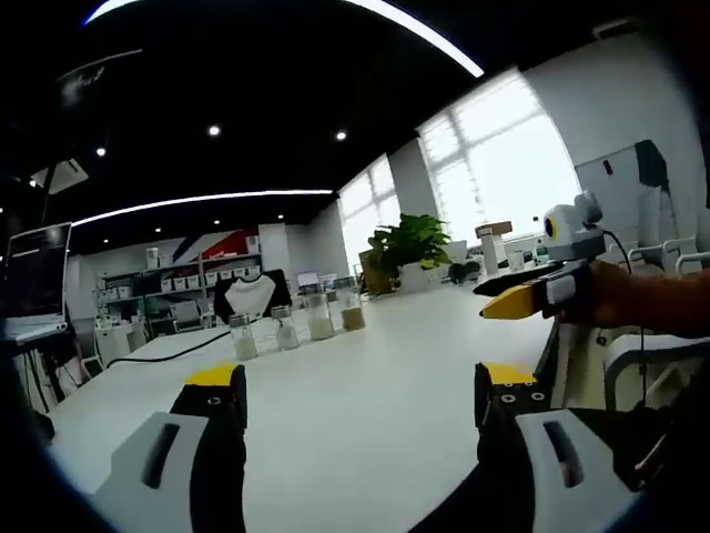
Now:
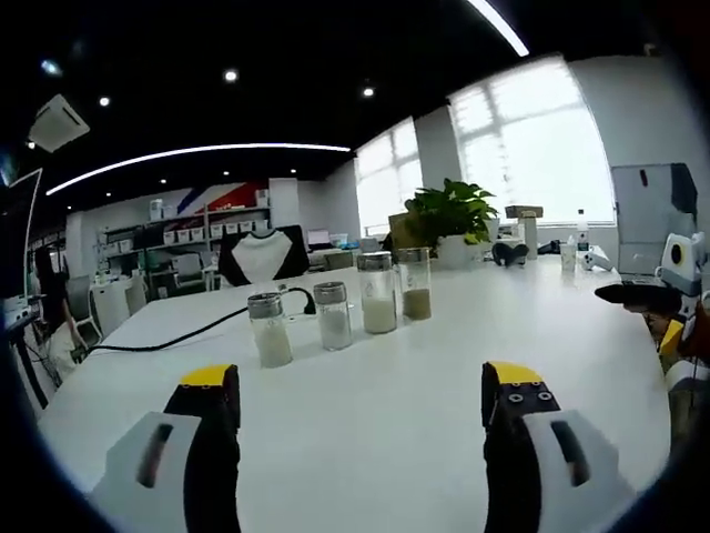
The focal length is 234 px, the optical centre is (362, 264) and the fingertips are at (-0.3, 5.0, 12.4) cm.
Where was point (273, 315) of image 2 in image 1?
[245, 325]
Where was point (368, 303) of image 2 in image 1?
[313, 320]
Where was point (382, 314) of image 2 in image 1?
[321, 326]
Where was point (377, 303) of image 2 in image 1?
[319, 319]
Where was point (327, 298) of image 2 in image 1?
[279, 313]
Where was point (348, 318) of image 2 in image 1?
[294, 329]
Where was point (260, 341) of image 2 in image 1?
[236, 346]
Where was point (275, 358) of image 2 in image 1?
[246, 355]
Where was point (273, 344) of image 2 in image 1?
[244, 348]
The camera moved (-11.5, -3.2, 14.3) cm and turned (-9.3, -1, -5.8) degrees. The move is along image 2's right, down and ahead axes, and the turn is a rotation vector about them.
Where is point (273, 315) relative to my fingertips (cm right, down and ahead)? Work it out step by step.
In image 1: (245, 325)
Lens distortion: too large to triangulate
Depth by eye ~ 25.8 cm
Right of the camera ~ -10.5 cm
Down from the camera ~ 5.9 cm
Offset = (right, down, depth) - fingertips = (-10.5, 5.9, 25.8) - (-0.3, 5.0, 12.4) = (-10.2, 0.9, 13.4) cm
Between the fingers? no
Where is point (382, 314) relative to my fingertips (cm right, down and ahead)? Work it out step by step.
In image 1: (321, 326)
Lens distortion: small
With the camera's turn undone = (321, 326) rotated by (9.3, 1, 5.8) degrees = (322, 283)
Shift in x = 322 - 382 = -60 px
Pixels from centre = 322 - 362 = -40 px
Depth = (focal length * move right - pixels from centre * move ahead) / shift = (234 * (-11.5) - (-40) * 14.3) / (-60) = (-2691 - (-572)) / (-60) = -2119 / (-60) = 35.3 cm
Right of the camera ~ 3.0 cm
Down from the camera ~ 7.7 cm
Offset = (right, down, depth) - fingertips = (3.0, 7.7, 35.3) - (-0.3, 5.0, 12.4) = (3.3, 2.7, 22.9) cm
Between the fingers? no
